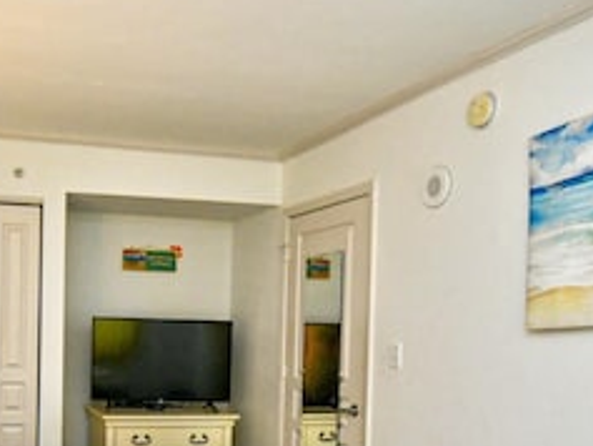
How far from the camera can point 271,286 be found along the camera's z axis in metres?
4.66

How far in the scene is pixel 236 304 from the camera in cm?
515

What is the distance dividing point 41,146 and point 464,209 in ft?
7.91

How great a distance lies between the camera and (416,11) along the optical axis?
2.79 metres

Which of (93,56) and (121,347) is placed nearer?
(93,56)

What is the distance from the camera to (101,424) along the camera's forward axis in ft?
13.5

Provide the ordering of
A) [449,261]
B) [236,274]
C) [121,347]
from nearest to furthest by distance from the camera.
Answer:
[449,261], [121,347], [236,274]

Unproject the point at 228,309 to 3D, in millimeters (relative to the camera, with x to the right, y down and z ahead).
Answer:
(-534, 668, 5241)

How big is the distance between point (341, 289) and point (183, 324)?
1.21m

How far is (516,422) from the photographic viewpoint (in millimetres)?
2876

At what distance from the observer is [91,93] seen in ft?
10.9

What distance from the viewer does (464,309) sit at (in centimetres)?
318

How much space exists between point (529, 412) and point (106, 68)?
7.32ft

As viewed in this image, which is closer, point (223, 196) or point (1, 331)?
point (1, 331)

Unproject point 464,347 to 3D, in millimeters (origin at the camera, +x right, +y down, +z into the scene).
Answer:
(684, 555, 3160)

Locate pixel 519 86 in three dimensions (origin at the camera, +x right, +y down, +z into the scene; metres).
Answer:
(0.81, -0.50, 3.09)

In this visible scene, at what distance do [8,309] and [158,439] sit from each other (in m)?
1.28

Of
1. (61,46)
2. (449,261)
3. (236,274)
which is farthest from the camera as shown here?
(236,274)

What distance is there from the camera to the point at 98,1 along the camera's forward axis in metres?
2.45

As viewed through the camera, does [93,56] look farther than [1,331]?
No

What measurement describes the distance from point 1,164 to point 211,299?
1.97 meters

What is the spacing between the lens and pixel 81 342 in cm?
466

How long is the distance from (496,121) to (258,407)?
96.7 inches
